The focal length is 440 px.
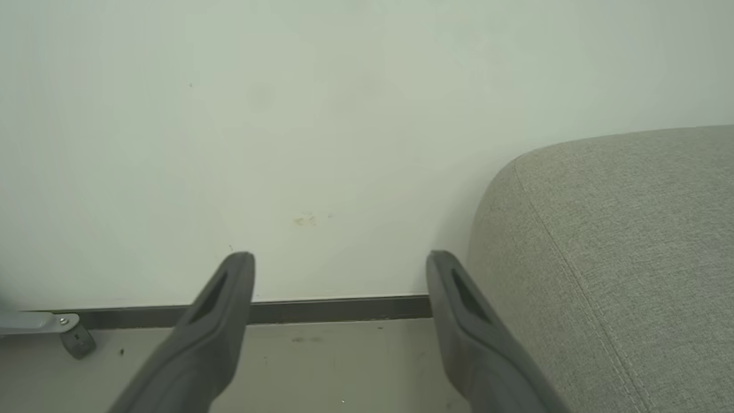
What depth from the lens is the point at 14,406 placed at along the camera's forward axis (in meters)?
0.641

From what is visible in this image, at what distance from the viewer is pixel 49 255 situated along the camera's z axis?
2.297ft

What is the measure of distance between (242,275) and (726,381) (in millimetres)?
255

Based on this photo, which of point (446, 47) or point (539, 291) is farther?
point (446, 47)

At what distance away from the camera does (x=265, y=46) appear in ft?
1.717

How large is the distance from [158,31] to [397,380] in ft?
1.823

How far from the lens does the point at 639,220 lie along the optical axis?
0.331 metres

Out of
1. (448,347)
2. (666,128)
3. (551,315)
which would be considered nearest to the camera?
(448,347)

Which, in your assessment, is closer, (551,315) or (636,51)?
(551,315)

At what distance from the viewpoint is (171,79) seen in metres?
0.549

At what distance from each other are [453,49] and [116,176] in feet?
1.615

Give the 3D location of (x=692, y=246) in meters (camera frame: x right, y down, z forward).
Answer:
(0.221, 0.027, 0.292)

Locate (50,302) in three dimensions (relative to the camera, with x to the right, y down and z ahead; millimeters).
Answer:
(-585, 174, 756)

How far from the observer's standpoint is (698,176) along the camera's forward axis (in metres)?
0.359

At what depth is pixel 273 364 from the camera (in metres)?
0.669

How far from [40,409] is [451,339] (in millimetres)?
824

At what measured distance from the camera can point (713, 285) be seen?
10.31 inches

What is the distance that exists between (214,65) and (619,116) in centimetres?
49.1

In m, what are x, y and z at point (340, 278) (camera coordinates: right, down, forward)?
(-0.044, 0.117, 0.694)

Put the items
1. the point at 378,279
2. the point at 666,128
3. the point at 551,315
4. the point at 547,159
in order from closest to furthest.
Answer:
the point at 551,315, the point at 547,159, the point at 666,128, the point at 378,279

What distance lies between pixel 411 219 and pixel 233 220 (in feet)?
0.875

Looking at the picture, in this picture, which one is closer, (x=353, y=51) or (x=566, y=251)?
(x=566, y=251)

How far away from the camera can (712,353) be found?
0.227 meters
